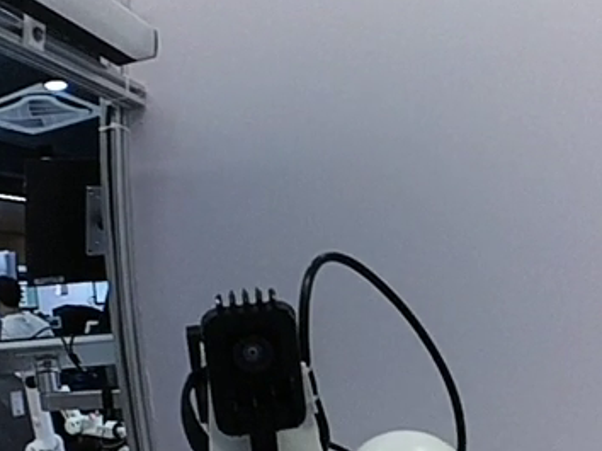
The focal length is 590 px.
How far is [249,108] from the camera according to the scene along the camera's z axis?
0.752 metres

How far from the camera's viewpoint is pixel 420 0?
2.302 feet

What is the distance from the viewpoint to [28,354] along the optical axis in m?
0.876

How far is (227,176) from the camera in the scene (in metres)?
0.753

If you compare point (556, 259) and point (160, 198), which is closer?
point (556, 259)

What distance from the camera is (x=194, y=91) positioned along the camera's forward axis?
0.776m

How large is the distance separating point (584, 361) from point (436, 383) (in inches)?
7.13

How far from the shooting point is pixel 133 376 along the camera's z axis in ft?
2.477

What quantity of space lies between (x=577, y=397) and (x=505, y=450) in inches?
4.24

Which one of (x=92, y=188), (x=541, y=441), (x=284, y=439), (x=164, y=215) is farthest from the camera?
(x=92, y=188)

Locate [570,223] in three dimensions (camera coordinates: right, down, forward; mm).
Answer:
(315, -5, 637)

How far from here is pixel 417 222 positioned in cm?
68.5

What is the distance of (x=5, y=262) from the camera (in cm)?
422.2

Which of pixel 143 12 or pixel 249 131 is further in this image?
pixel 143 12

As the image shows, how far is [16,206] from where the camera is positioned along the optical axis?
192.08 inches

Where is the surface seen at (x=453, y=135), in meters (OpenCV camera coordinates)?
(0.180, -0.109, 0.680)

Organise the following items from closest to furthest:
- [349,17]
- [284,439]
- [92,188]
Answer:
[284,439]
[349,17]
[92,188]

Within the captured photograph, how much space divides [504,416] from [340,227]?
30.2 centimetres

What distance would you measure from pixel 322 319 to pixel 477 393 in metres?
0.208

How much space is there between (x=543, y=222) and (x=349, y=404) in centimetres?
32.2

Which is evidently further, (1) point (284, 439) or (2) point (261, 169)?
(2) point (261, 169)

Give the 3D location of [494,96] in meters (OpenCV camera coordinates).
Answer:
(0.229, -0.159, 0.670)

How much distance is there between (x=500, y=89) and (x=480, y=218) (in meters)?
0.161
